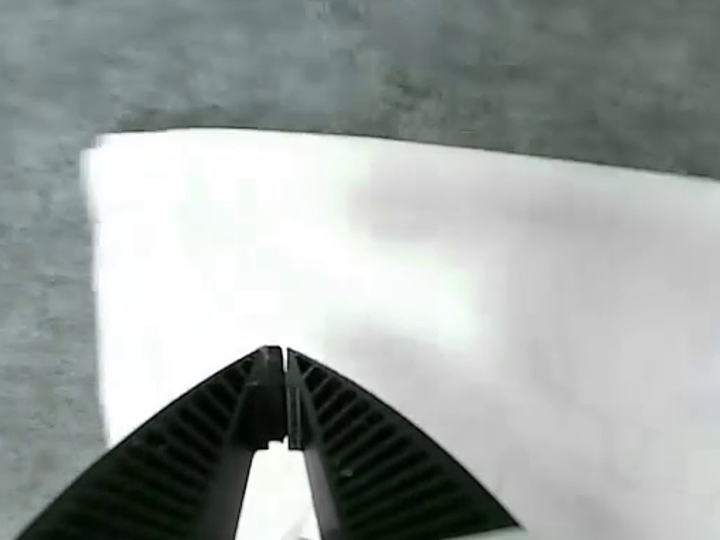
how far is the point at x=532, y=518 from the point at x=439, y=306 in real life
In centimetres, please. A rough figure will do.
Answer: 9 cm.
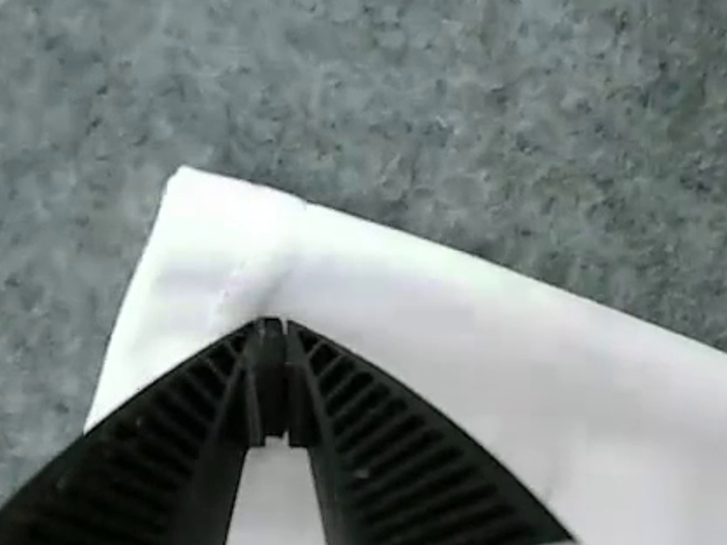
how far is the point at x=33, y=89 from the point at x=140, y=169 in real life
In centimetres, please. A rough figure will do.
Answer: 2 cm.
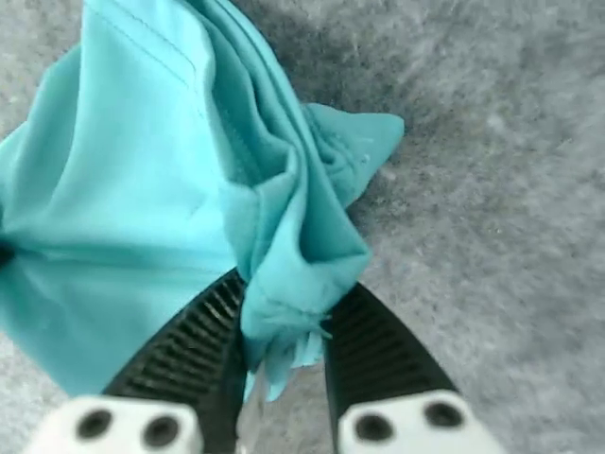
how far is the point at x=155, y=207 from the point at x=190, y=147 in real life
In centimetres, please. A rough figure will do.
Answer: 3 cm.
